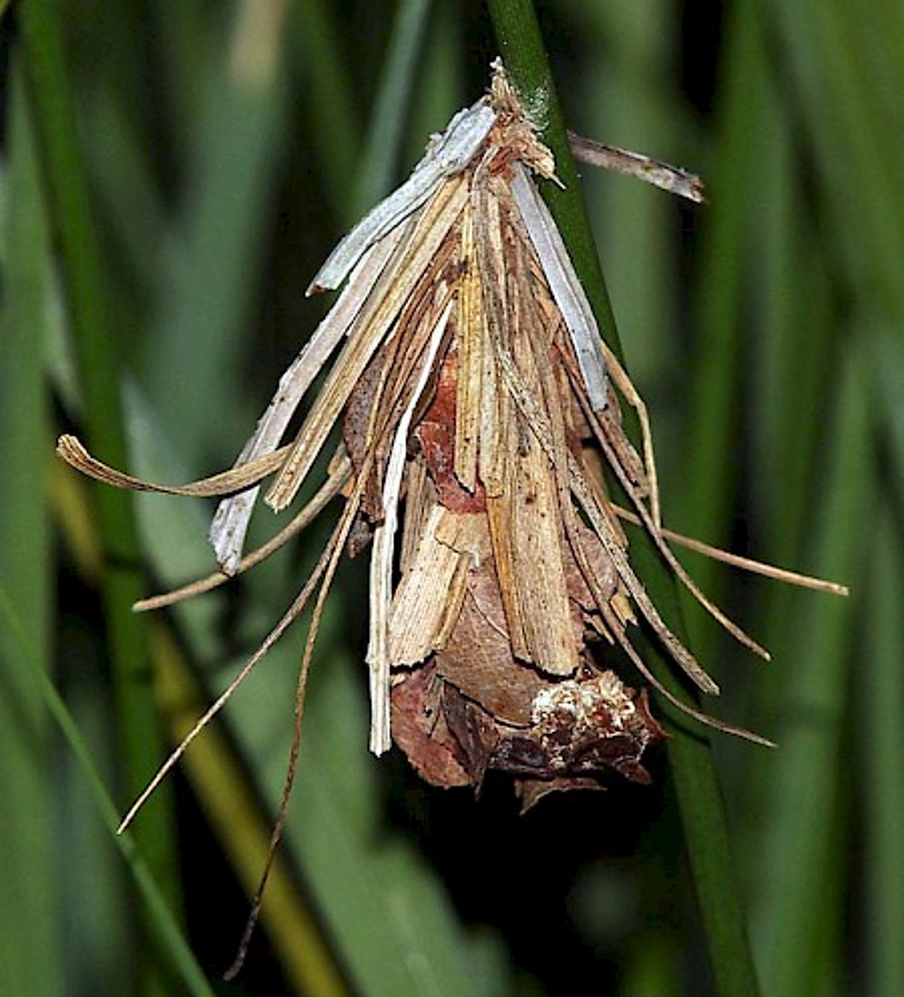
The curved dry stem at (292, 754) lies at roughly twelve centimetres from the camera.
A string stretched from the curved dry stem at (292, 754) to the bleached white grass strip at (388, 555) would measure one centimetre.
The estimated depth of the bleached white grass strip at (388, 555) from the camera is twelve centimetres.
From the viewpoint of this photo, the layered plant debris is twelve centimetres away.
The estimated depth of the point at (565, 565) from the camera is twelve centimetres.
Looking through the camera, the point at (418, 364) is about twelve centimetres away.
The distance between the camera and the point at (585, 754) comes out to twelve centimetres.
